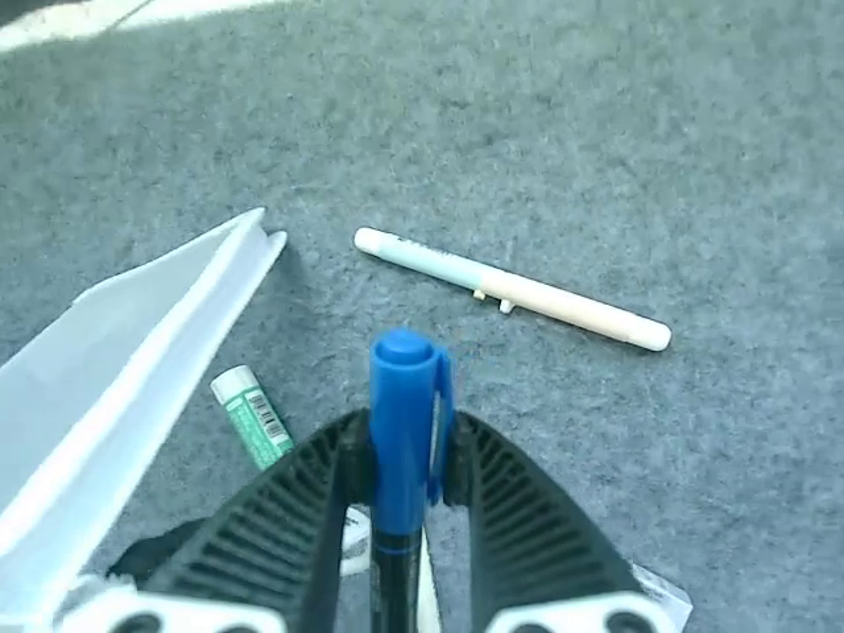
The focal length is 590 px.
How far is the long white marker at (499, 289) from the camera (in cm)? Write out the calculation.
Real size ~ 14.1 cm
Opposite edges: (355, 242), (666, 345)
Apparent size = sqrt((666 - 355)**2 + (345 - 242)**2) = 328 px
Depth = focal length * real size / apparent size = 590 * 14.1 / 328 = 25.4 cm
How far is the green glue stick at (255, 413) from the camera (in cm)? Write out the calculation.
Real size ~ 1.8 cm
Opposite edges: (235, 426), (271, 405)
Apparent size = sqrt((271 - 235)**2 + (426 - 405)**2) = 42 px
Depth = focal length * real size / apparent size = 590 * 1.8 / 42 = 25.3 cm
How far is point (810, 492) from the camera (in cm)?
22.3
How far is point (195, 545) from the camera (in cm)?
8.7
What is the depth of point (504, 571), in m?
0.085
